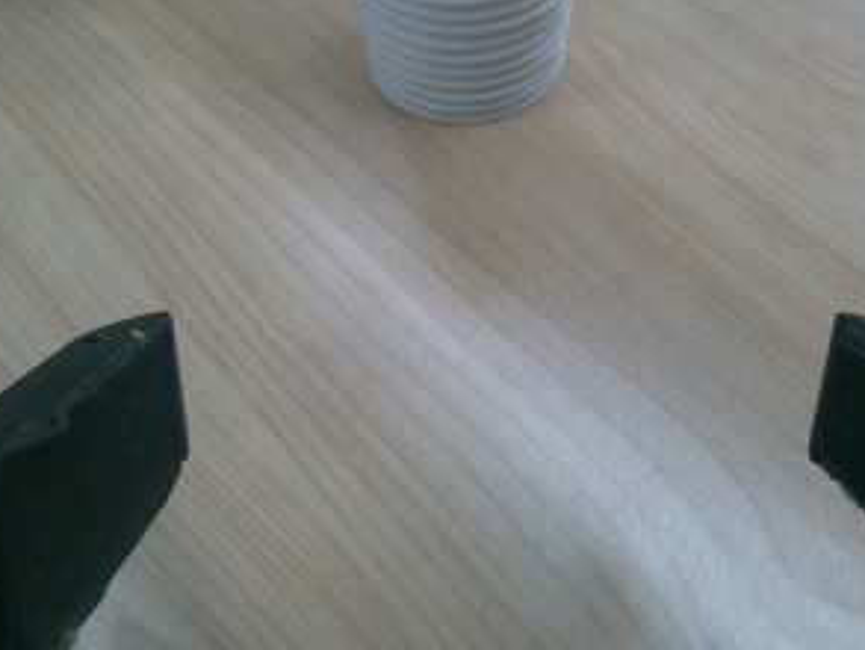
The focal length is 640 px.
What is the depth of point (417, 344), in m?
0.183
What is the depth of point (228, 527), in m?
0.162
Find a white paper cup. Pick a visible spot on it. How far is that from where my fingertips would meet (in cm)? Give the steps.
Where the fingertips would meet: pixel (489, 332), depth ≈ 11.2 cm
White paper cup: pixel (464, 1), depth ≈ 17.9 cm
Ahead = object depth - fingertip depth = 17.9 - 11.2 = 6.7 cm
Right of the fingertips ≈ -0.1 cm
Down from the fingertips ≈ -8.9 cm
Straight-line distance = sqrt(ahead^2 + right^2 + down^2) = sqrt(6.7^2 + (-0.1)^2 + (-8.9)^2) = 11.1 cm
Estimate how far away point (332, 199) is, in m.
0.210
